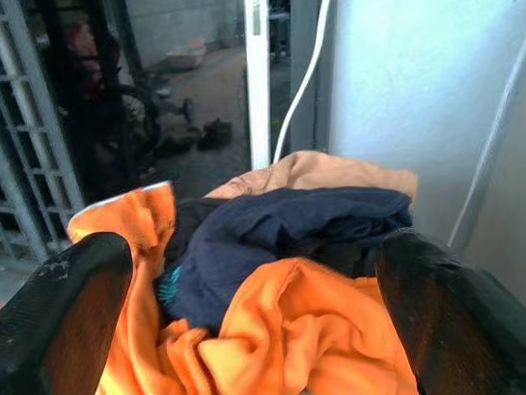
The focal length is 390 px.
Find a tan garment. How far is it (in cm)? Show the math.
Location: (303, 169)
Edges: (243, 174), (415, 176)
Apparent size = √((415 − 243)² + (176 − 174)²) = 172 px
Physical size ≈ 20.1 cm
Distance from the camera = focal length × physical size / apparent size = 390 × 20.1 / 172 = 45.6 cm
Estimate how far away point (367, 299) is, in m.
0.237
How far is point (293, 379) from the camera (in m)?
0.219
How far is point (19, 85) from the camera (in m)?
0.939
